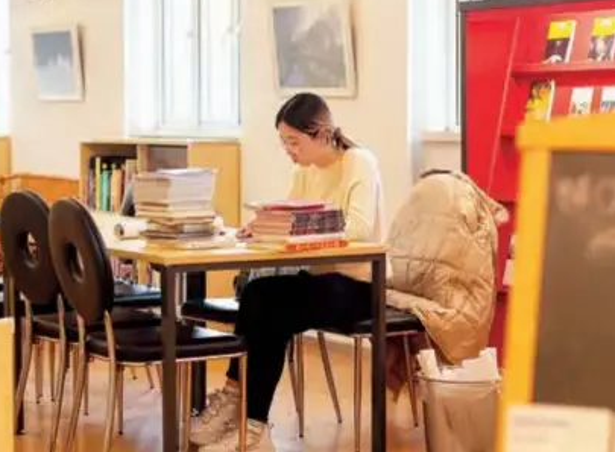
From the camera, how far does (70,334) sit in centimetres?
517

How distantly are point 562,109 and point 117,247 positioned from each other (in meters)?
2.36

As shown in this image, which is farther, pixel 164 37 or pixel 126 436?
pixel 164 37

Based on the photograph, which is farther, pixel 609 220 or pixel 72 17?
pixel 72 17

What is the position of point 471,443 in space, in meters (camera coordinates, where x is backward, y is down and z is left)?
(-4.97, 0.70, -0.53)

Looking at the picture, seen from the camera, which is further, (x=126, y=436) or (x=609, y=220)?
(x=126, y=436)

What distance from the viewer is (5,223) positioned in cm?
535

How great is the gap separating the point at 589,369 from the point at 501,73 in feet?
14.9

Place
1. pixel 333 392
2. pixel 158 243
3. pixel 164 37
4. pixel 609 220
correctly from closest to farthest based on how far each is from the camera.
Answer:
pixel 609 220 → pixel 158 243 → pixel 333 392 → pixel 164 37

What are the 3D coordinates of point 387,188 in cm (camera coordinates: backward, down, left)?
(-775, -19, -41)

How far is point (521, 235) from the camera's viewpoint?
2.36 metres

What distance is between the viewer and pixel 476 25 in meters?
6.78

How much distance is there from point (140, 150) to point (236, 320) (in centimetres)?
376

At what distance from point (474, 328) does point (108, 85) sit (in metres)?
5.19

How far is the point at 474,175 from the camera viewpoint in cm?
676

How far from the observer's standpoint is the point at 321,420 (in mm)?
6009

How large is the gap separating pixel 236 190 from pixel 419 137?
1529 millimetres

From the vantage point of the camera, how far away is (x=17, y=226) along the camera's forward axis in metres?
5.30

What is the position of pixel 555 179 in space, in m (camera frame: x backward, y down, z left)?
(-2.35, -0.07, -0.38)

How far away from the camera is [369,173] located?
17.9 ft

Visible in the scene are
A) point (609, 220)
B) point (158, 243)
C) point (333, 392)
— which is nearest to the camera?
point (609, 220)

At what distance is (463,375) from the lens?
17.6 ft

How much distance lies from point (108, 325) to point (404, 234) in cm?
125
